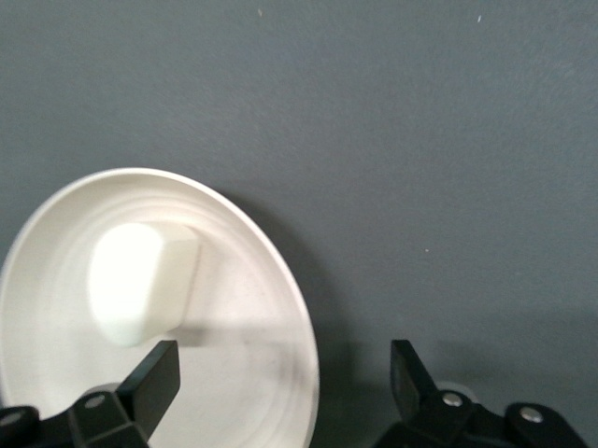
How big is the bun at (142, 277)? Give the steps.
Physical size ≈ 5.8 cm
Edge pixels: (139, 343), (146, 223)
Size in pixels = √((146 - 139)² + (343 - 223)²) = 120 px
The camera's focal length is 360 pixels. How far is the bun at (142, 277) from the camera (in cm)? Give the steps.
Depth = focal length × physical size / size in pixels = 360 × 5.8 / 120 = 17.4 cm
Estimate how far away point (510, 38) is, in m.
0.162
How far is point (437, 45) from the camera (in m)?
0.170
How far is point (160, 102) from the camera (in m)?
0.207
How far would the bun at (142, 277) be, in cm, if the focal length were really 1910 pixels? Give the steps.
Depth = focal length × physical size / size in pixels = 1910 × 5.8 / 120 = 92.3 cm
